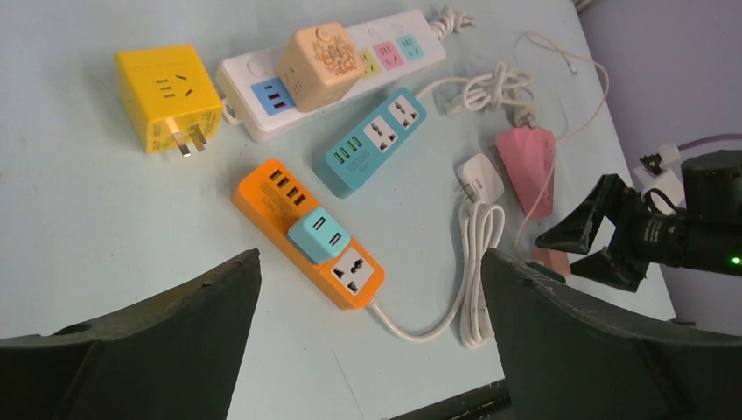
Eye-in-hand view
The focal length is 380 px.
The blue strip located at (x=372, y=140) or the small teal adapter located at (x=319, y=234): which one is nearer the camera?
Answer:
small teal adapter
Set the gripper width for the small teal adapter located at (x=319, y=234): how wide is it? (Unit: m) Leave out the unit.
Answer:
0.043
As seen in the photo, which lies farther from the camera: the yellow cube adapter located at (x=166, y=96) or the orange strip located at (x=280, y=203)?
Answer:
orange strip
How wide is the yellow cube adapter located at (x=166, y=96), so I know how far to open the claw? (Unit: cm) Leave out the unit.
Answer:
7.0
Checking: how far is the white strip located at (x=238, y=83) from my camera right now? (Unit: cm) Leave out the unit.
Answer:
34.5
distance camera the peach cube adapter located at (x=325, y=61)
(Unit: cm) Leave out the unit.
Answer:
32.9
